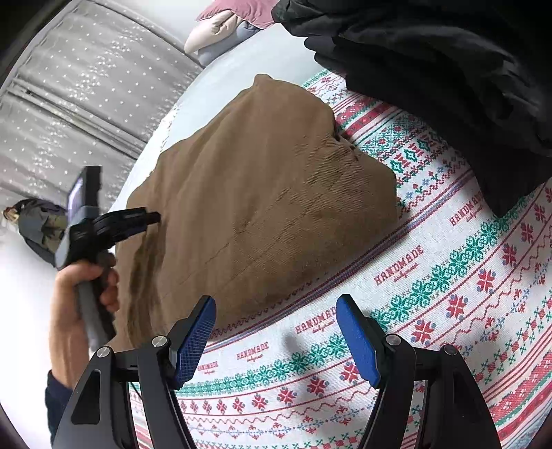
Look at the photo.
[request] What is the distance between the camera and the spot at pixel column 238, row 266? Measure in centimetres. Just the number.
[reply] 14.9
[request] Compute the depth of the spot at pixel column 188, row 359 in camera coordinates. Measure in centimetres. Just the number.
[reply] 7.4
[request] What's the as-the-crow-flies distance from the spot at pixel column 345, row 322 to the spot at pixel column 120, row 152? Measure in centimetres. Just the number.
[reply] 227.2
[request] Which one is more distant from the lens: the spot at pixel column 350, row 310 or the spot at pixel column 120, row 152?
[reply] spot at pixel column 120, row 152
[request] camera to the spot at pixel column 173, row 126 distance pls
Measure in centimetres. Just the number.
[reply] 69.9
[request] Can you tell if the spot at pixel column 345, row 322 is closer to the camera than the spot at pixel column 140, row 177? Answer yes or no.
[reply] Yes.
